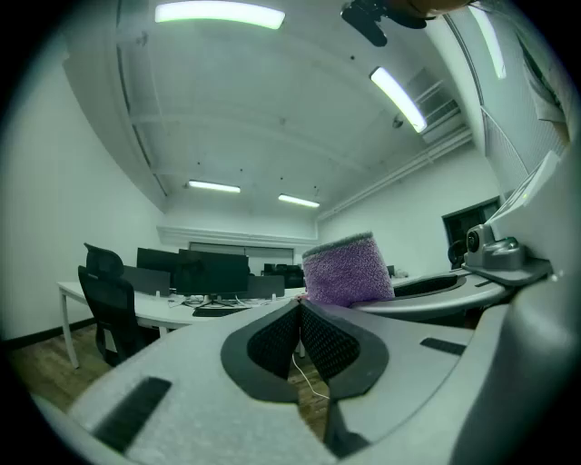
[request] Let me know the depth of the surface at [280, 175].
[reply] The surface at [280, 175] sits about 11.2 ft away.
[request] Let me know the depth of the surface at [197, 217].
[reply] The surface at [197, 217] sits about 12.2 ft away.
[request] Let me know the depth of the surface at [333, 313].
[reply] The surface at [333, 313] sits about 0.3 ft away.
